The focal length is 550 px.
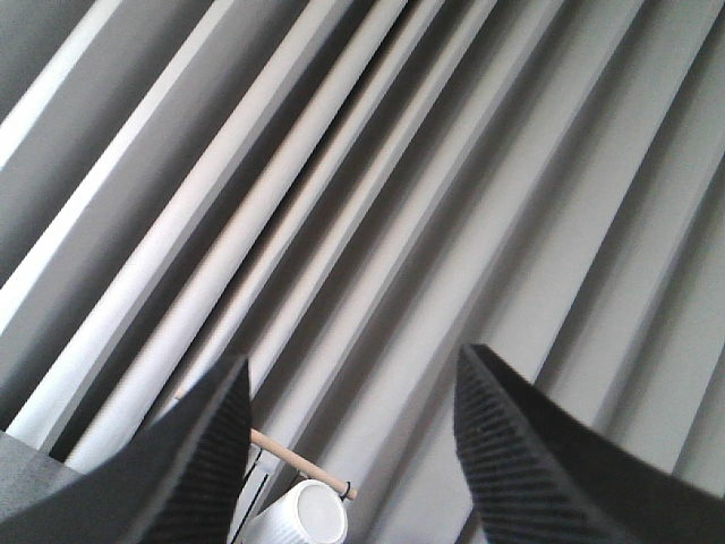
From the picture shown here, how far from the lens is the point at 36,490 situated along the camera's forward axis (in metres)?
0.625

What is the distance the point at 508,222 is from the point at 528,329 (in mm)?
173

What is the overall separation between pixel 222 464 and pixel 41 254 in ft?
2.442

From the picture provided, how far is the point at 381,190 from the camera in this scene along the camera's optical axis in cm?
90.3

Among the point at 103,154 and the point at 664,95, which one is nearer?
the point at 103,154

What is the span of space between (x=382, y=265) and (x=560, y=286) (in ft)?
0.963

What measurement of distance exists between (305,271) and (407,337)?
0.620ft

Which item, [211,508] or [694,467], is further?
[694,467]

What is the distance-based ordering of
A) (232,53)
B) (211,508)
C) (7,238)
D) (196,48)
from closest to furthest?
(211,508)
(7,238)
(196,48)
(232,53)

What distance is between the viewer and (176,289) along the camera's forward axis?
0.811 meters

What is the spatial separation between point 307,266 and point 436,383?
27.9 cm

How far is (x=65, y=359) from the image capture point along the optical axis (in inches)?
28.82

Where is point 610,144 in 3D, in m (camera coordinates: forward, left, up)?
(0.961, -0.425, 0.176)

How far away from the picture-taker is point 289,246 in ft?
2.791

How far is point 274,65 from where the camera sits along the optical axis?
86.7 centimetres

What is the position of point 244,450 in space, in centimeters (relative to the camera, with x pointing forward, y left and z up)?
(11.3, 2.4, -4.1)

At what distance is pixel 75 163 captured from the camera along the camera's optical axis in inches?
31.78

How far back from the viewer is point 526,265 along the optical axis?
3.010 ft

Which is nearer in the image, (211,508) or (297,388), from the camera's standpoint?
(211,508)

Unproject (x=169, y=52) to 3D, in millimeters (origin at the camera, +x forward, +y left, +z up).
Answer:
(903, 312, 314)

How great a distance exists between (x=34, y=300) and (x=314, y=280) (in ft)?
1.201

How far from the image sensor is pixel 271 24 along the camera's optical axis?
95.4 cm

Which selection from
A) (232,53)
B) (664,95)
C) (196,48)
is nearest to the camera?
(196,48)
